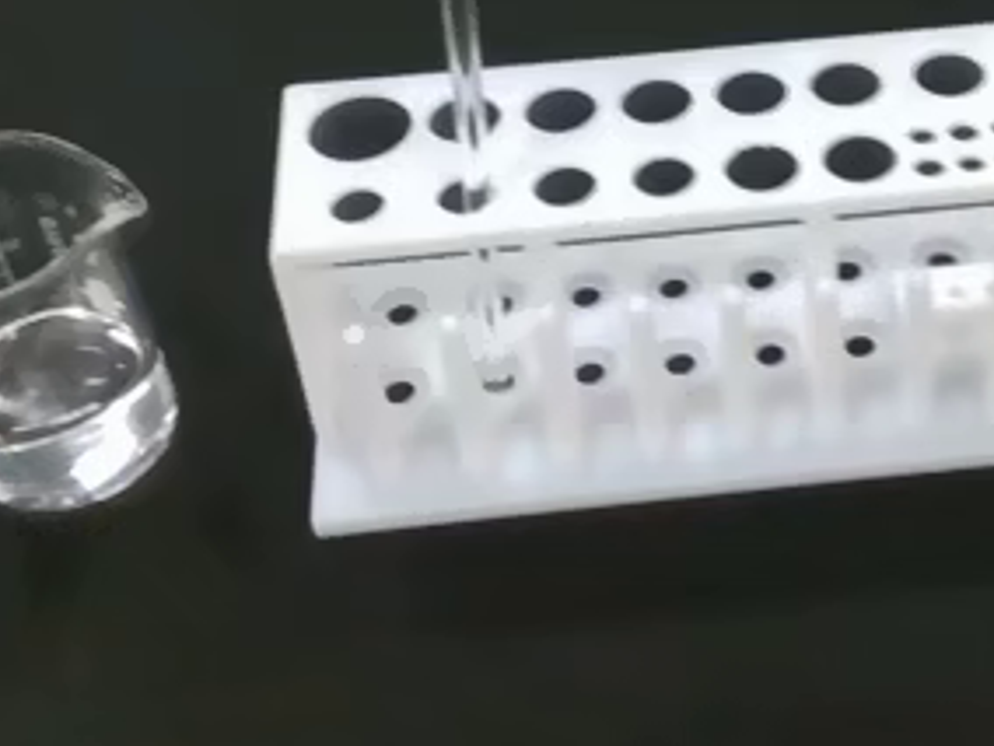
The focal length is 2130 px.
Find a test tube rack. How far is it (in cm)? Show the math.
Position in the image: (677, 267)
Edge pixels: (655, 55), (701, 494)
Span in the image = √((701 - 655)² + (494 - 55)²) = 441 px
Real span ≈ 13.3 cm
Distance from the camera = focal length · real span / span in the image = 2130 · 13.3 / 441 = 64.2 cm
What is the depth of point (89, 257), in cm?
58.9
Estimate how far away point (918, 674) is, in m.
0.596
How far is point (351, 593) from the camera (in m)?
0.618
